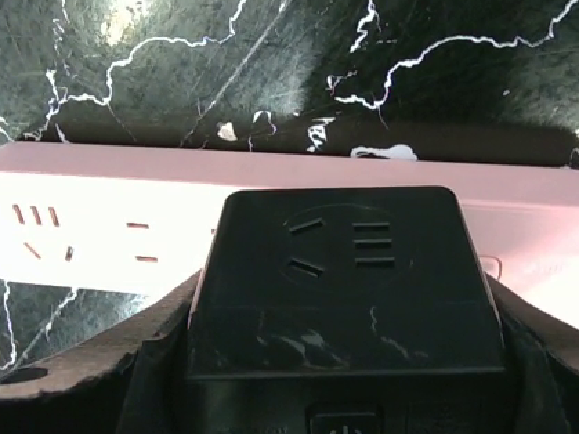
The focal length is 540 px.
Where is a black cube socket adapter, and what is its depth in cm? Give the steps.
Position in the image: (351, 378)
Opposite edges: (187, 357), (506, 357)
Span in pixels = 506 - 187 = 319 px
True span: about 5.5 cm
Distance from the camera = focal length * true span / span in pixels = 540 * 5.5 / 319 = 9.3 cm
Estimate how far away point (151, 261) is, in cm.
17.2
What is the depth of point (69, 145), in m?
0.176
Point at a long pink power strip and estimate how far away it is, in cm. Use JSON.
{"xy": [118, 219], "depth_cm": 16.6}
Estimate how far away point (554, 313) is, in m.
0.154
